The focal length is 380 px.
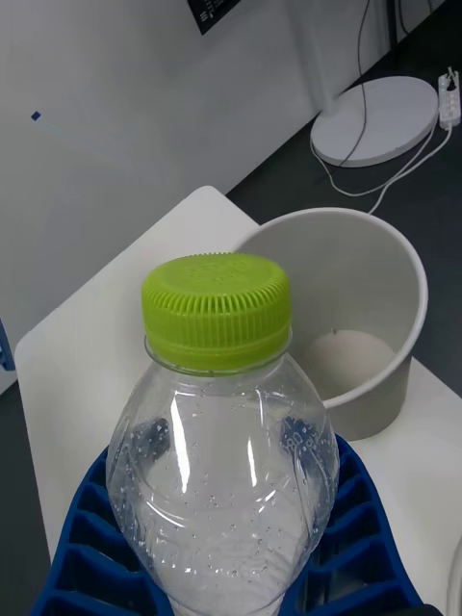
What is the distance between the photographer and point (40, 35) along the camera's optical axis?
120.7 centimetres

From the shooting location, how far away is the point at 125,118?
1.485m

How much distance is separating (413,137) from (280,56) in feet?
2.264

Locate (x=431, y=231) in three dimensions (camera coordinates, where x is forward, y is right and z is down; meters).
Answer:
(1.365, 0.744, -0.291)

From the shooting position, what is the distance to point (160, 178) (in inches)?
67.28

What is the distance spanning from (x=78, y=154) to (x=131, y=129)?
235 millimetres

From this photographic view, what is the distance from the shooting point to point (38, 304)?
1.738m

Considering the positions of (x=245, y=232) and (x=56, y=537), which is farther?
(x=245, y=232)

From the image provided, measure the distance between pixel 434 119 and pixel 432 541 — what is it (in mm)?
1729

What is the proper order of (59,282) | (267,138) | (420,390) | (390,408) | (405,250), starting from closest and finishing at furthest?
(405,250) < (390,408) < (420,390) < (59,282) < (267,138)

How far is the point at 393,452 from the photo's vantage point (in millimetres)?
447

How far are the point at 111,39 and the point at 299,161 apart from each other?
0.978m

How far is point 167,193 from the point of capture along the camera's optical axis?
1776 mm

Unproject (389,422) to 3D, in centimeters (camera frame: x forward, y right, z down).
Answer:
(44.5, 19.2, 13.1)

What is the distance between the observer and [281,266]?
43.6cm

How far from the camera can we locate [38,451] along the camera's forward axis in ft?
2.239

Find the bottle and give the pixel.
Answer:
[226, 452]

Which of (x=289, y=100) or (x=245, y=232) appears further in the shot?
(x=289, y=100)

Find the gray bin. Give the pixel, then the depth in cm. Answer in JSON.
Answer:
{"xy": [376, 289], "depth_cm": 42.7}
